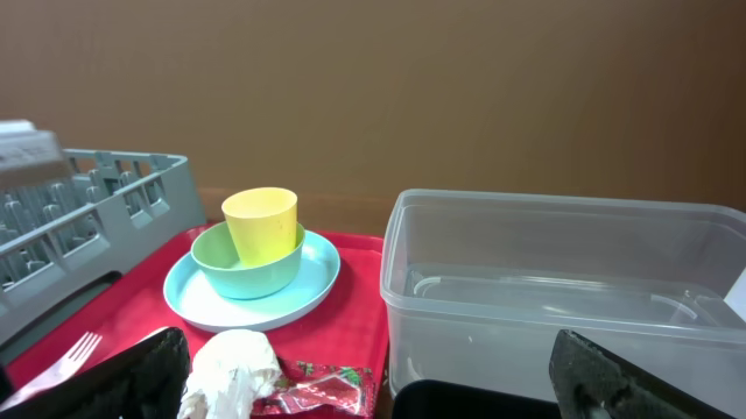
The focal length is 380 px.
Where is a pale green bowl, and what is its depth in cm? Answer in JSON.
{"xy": [241, 283], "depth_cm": 36.2}
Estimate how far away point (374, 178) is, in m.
0.631
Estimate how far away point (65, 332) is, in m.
0.340
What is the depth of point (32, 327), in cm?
33.0
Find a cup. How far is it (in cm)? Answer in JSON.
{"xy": [260, 210], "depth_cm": 39.3}
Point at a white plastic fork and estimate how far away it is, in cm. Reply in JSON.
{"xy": [68, 364], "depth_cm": 31.1}
